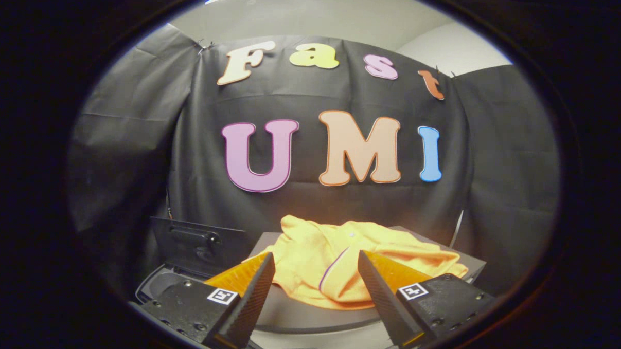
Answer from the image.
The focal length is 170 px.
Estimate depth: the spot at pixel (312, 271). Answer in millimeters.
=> 174 millimeters.
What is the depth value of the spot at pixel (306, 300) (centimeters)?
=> 13.2 centimeters.
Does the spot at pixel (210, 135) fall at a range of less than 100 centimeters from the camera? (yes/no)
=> Yes.
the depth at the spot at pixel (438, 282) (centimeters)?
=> 5.3 centimeters.
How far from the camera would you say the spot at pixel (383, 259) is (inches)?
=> 4.4 inches.
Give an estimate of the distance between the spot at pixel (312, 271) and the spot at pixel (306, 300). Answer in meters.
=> 0.048 meters.
